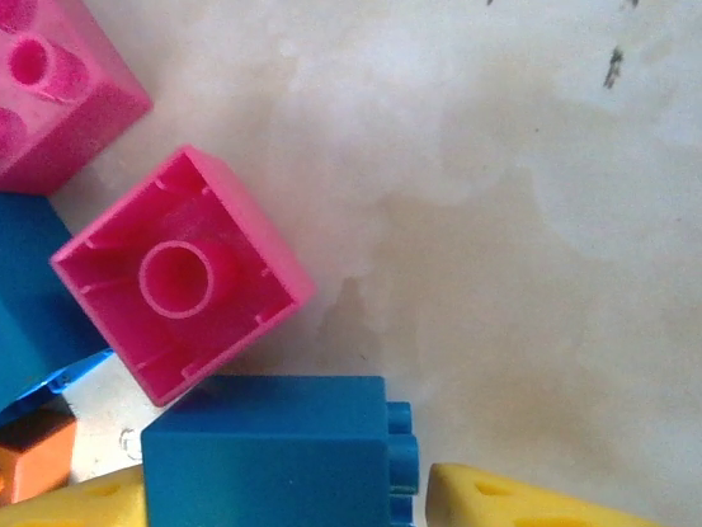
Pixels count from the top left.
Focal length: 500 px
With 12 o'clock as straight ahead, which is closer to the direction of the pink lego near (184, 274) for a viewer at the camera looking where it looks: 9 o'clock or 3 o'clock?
9 o'clock
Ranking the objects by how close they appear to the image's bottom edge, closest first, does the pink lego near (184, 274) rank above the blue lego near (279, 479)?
no
